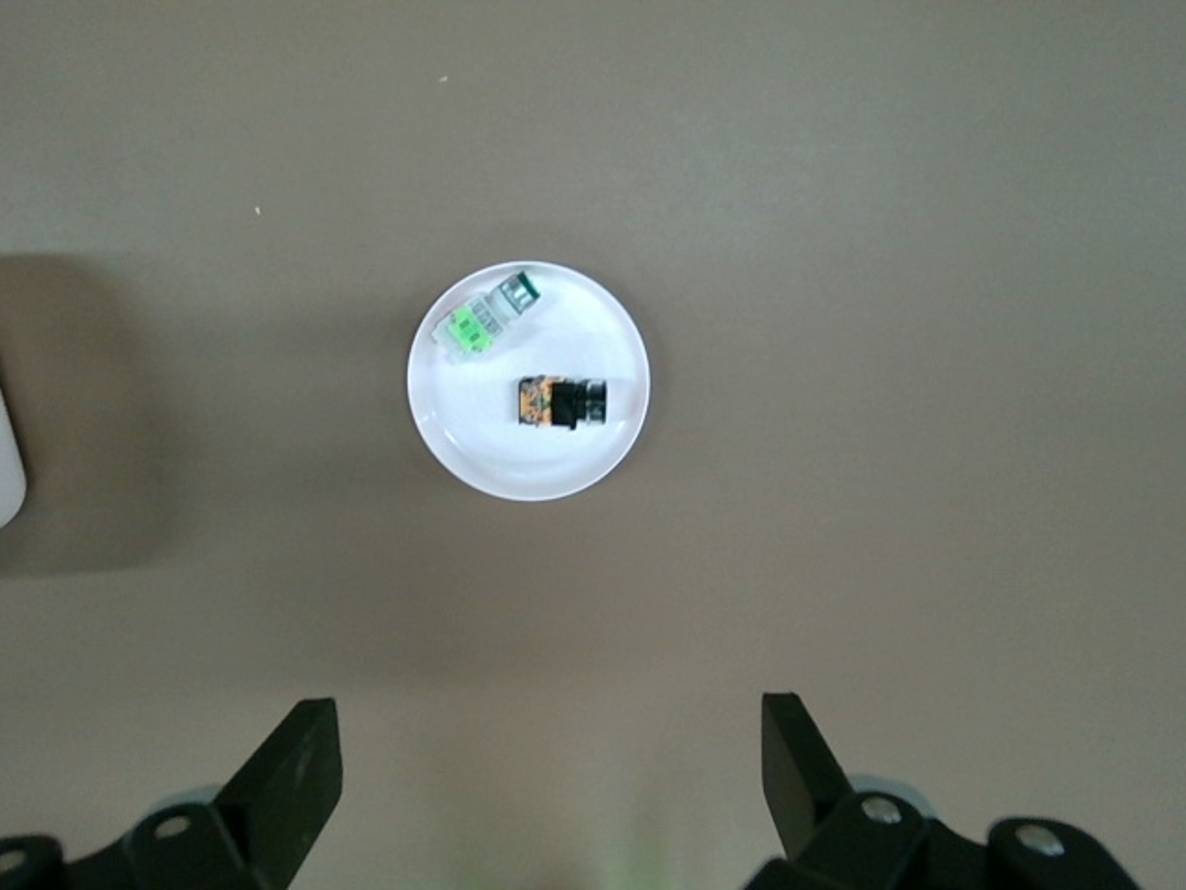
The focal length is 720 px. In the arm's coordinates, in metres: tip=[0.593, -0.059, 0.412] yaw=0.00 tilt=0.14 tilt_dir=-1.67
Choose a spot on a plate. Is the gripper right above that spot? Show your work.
Plate: at (579, 332)
Going straight down, the gripper lands at: (585, 395)
Error right in the image ≈ -0.005 m
Error up in the image ≈ 0.045 m
Image right, in the arm's axes = (cos(yaw), sin(yaw)) = (cos(0.00), sin(0.00)) = (1.000, 0.000)
Image up, in the arm's axes = (-sin(yaw), cos(yaw)) = (0.000, 1.000)
Move = error right * image right + error up * image up = -0.005 * (1.000, 0.000) + 0.045 * (0.000, 1.000) = (-0.005, 0.045) m
Target = tip + move = (0.593, -0.059) + (-0.005, 0.045) = (0.588, -0.014) m
Length of the move = sqrt((-0.005)^2 + 0.045^2) = 0.045 m
Lined up (within 0.02 m)? 0.045 >= 0.02, so no
